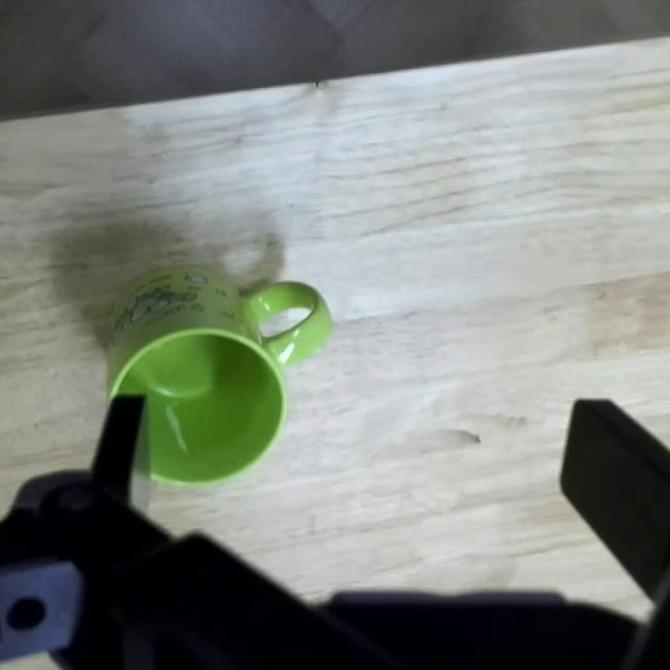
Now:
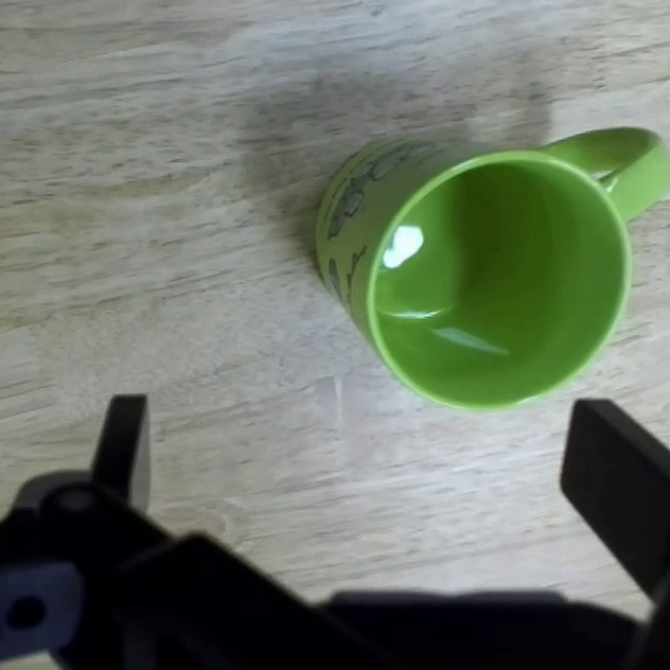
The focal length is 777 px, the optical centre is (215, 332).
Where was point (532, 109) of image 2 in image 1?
[269, 252]
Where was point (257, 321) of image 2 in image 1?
[66, 392]
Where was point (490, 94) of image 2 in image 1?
[238, 240]
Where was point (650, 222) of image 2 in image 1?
[358, 330]
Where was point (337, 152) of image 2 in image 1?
[125, 276]
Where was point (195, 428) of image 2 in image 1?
[19, 466]
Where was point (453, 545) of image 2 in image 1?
hidden
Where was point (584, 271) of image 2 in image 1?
[267, 395]
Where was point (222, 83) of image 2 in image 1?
[35, 225]
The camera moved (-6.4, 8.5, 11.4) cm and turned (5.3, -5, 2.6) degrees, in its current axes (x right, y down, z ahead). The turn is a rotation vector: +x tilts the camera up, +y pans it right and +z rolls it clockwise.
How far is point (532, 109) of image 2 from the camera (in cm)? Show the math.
Same point in image 1: (269, 252)
Lens distortion: small
Corrected for the turn = (269, 252) rotated by (-5.3, 5, -2.6) degrees = (335, 320)
Parallax in y = 320 - 109 = 211 px
Pixels from centre = 320 - 332 = -12 px
Depth = (focal length * move down - pixels from centre * move ahead) / parallax = (777 * 8.5 - (-12) * 11.4) / 211 = (6604.5 - (-136.8)) / 211 = 6741.3 / 211 = 31.9 cm
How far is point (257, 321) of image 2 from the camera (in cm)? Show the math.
Same point in image 1: (66, 392)
Lens distortion: small
Corrected for the turn = (66, 392) rotated by (-5.3, 5, -2.6) degrees = (138, 469)
Parallax in y = 469 - 321 = 148 px
Pixels from centre = 469 - 332 = 137 px
Depth = (focal length * move down - pixels from centre * move ahead) / parallax = (777 * 8.5 - 137 * 11.4) / 148 = (6604.5 - 1561.8) / 148 = 5042.7 / 148 = 34.1 cm
